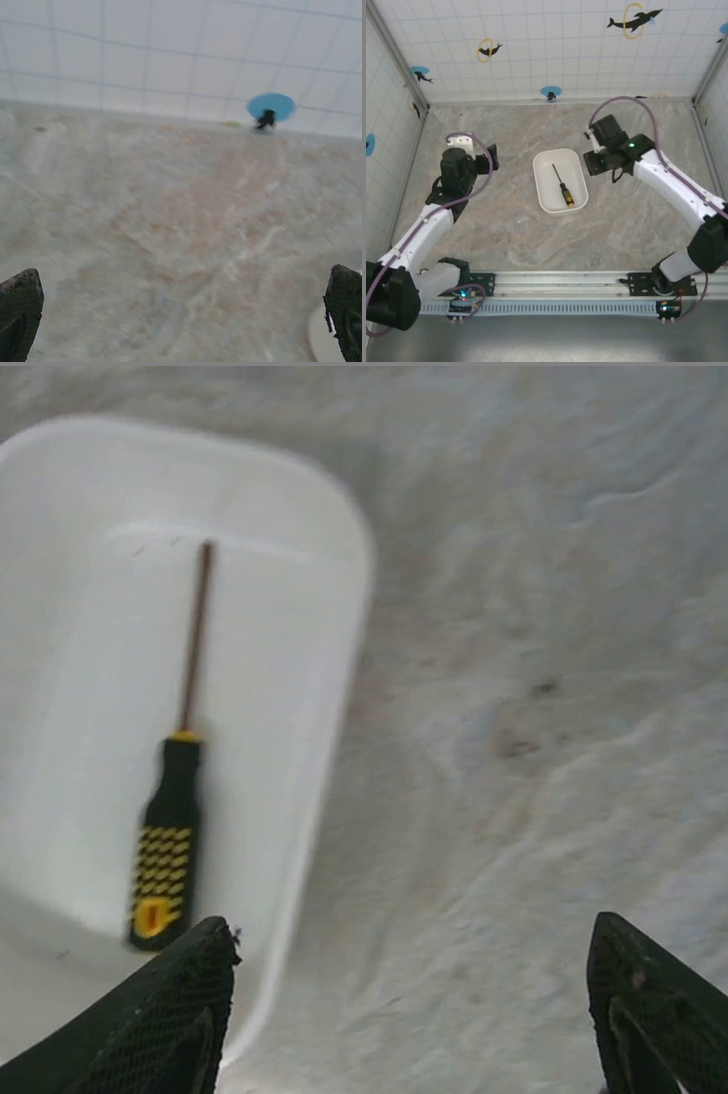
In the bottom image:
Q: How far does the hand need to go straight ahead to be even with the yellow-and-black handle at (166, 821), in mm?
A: I'd say 136mm.
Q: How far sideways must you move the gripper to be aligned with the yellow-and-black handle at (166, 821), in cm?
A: Approximately 10cm to the left.
